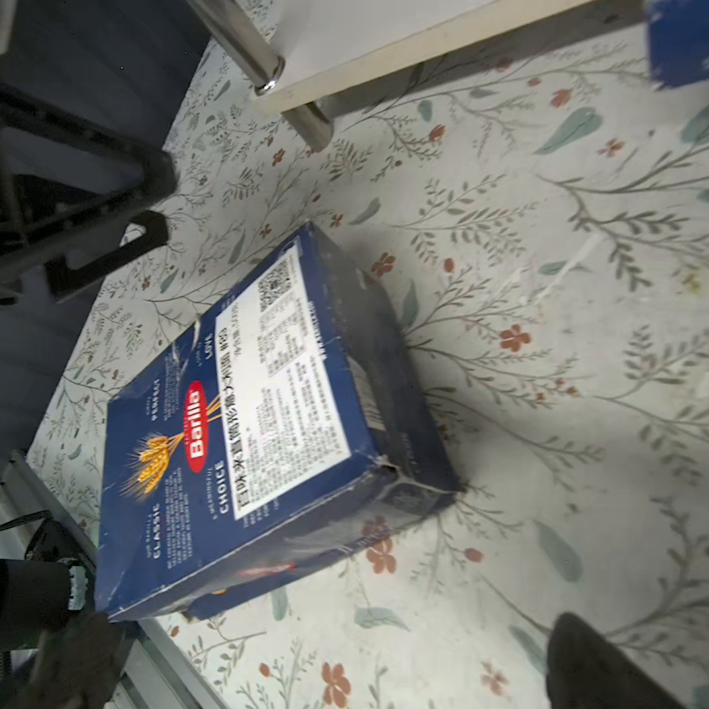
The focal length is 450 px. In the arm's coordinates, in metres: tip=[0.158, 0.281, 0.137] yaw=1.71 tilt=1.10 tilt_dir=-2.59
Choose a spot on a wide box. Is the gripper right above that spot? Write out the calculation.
Wide box: at (275, 451)
Going straight down, the gripper lands at: (516, 635)
Offset right in the picture ≈ -0.067 m
Offset up in the picture ≈ 0.069 m
Picture right, in the arm's axes = (cos(yaw), sin(yaw)) = (cos(1.71), sin(1.71)) = (-0.139, 0.990)
Picture up, in the arm's axes = (-sin(yaw), cos(yaw)) = (-0.990, -0.139)
Move = offset right · picture right + offset up · picture up = -0.067 · (-0.139, 0.990) + 0.069 · (-0.990, -0.139) = (-0.059, -0.076) m
Goal = tip + move = (0.158, 0.281) + (-0.059, -0.076) = (0.099, 0.205) m
Length of the move = √((-0.059)² + (-0.076)²) = 0.096 m
Lined up (within 0.02 m)? 0.096 ≥ 0.02, so no
